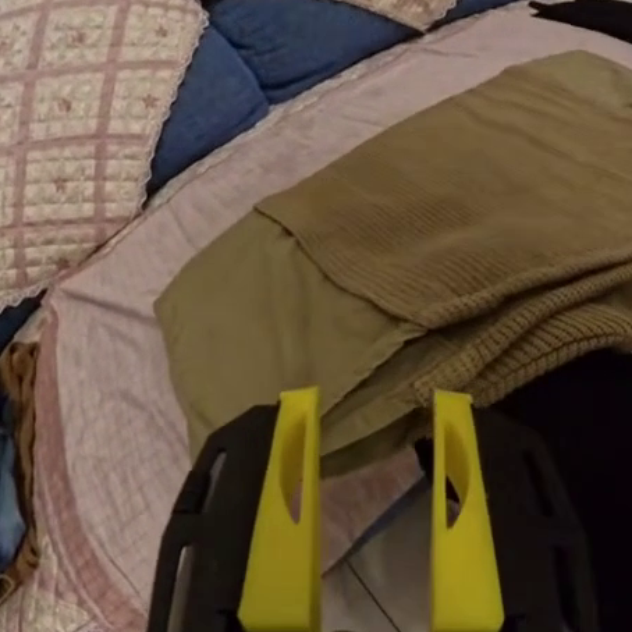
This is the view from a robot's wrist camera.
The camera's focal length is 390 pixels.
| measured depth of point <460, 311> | 33.9 cm |
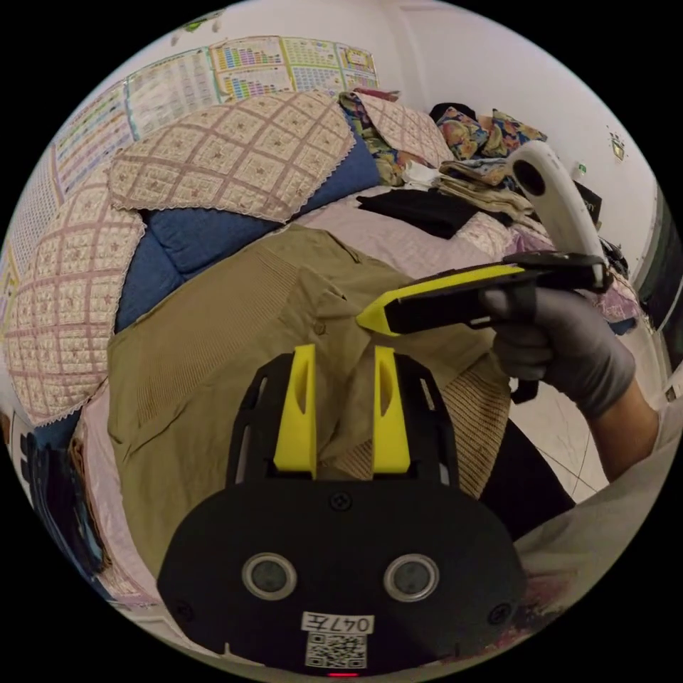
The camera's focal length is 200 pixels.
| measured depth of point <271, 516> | 4.2 cm |
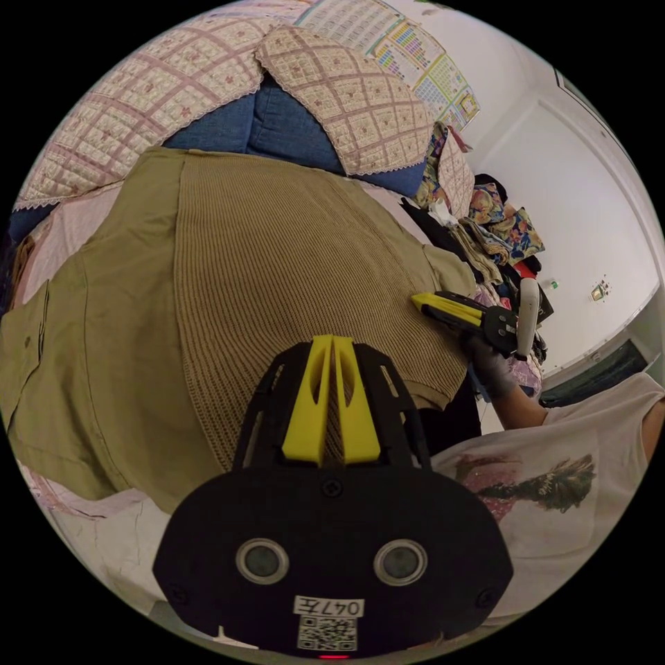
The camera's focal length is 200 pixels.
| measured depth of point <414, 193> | 130.1 cm |
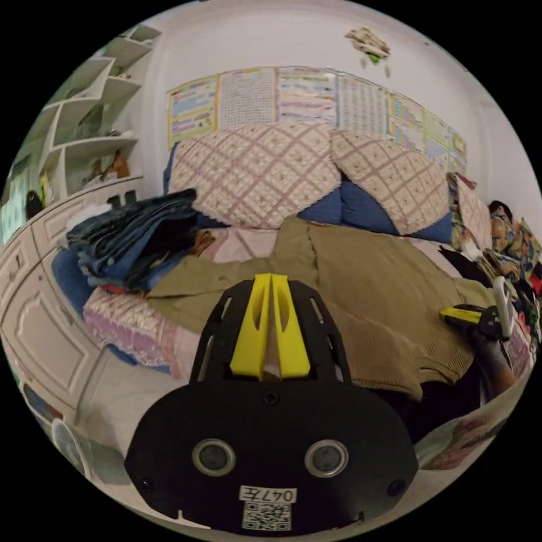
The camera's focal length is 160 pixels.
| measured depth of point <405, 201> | 92.4 cm |
